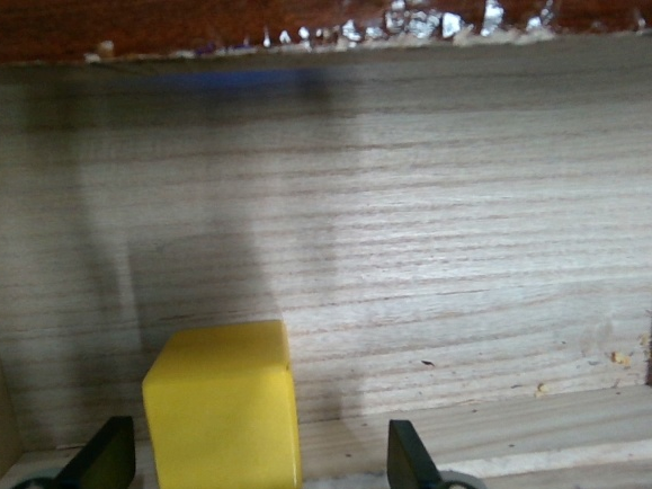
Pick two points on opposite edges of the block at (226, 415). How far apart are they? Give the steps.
True size ≈ 5.0 cm
Edges: (148, 425), (297, 406)
Size in the image = sqrt((297 - 148)^2 + (425 - 406)^2) = 150 px
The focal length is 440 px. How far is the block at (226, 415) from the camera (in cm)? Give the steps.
Depth = focal length * true size / size in the image = 440 * 5.0 / 150 = 14.7 cm
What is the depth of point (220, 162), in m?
0.177
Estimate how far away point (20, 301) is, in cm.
18.2
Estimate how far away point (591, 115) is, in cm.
18.3
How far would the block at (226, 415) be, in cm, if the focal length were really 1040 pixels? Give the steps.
Depth = focal length * true size / size in the image = 1040 * 5.0 / 150 = 34.7 cm
